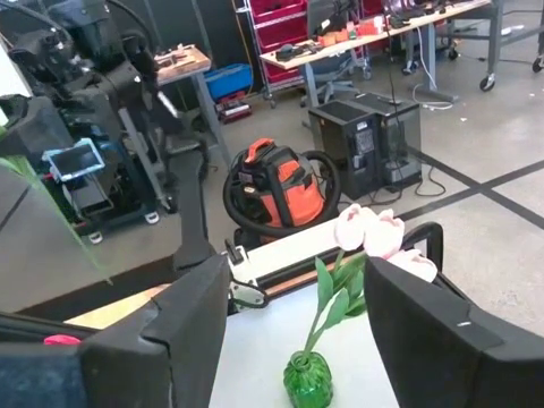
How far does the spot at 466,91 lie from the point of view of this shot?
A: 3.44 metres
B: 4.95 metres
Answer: A
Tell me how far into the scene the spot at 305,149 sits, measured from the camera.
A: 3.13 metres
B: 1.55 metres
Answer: A
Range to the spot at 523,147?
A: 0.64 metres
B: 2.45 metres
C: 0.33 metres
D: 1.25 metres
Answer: B
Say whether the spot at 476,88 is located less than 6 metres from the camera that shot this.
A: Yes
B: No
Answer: A
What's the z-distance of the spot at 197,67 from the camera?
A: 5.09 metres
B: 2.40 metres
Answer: B
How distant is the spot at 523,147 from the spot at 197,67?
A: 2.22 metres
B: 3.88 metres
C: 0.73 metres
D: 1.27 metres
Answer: A
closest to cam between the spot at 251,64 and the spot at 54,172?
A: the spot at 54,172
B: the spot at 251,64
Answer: A
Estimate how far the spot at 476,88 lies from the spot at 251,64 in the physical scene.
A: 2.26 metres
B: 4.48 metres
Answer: A
